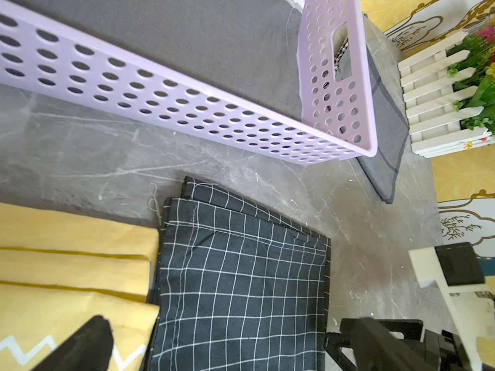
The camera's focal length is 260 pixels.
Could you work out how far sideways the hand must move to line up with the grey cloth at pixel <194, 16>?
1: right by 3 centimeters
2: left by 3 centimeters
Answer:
2
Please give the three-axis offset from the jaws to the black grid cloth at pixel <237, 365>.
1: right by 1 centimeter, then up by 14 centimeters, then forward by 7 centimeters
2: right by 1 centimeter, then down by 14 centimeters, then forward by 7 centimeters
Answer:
2
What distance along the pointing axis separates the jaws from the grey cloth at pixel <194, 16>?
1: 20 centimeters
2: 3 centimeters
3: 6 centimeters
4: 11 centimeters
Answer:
1
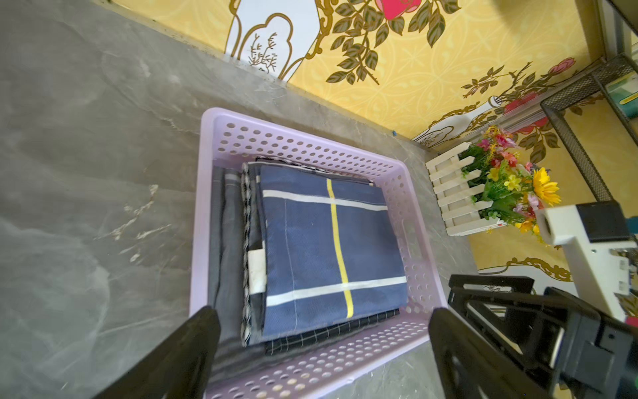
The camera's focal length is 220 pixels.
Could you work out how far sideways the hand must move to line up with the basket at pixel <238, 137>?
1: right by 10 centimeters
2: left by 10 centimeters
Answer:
2
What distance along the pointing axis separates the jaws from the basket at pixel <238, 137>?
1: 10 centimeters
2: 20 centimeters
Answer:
2
